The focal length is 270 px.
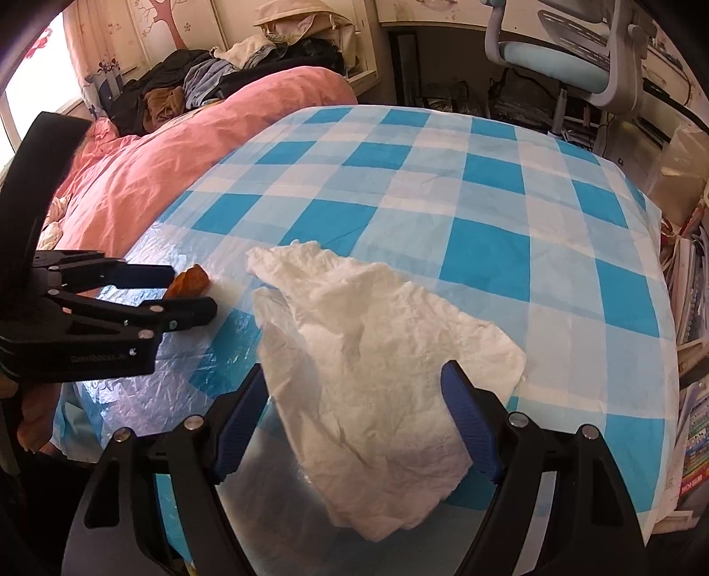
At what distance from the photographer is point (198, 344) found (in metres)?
0.147

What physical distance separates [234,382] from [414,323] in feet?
0.321

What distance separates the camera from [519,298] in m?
0.132

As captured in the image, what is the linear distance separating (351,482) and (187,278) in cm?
15.6

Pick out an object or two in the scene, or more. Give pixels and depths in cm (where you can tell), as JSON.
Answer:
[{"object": "office chair", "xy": [571, 45]}, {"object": "pink duvet", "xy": [186, 155], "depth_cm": 29.4}, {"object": "orange peel", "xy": [188, 280], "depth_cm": 15.9}, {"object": "crumpled white tissue", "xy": [367, 354], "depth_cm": 11.5}, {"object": "desk", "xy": [487, 186], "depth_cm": 19.0}]

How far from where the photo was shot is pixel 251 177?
0.831 ft

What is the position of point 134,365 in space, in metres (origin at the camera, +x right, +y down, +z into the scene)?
(-0.093, 0.029, 0.085)

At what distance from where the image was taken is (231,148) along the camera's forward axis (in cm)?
32.2

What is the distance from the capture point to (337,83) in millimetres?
450

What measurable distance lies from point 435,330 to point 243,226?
0.169 metres

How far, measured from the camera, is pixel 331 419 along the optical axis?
101 mm

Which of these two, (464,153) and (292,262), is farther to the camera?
(464,153)

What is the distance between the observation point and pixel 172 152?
11.42 inches

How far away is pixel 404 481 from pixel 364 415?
3.3cm

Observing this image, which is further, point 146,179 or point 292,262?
point 146,179

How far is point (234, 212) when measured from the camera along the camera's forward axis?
8.66 inches

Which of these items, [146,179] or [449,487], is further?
[146,179]

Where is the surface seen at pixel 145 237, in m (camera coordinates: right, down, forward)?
(-0.232, -0.067, 0.233)
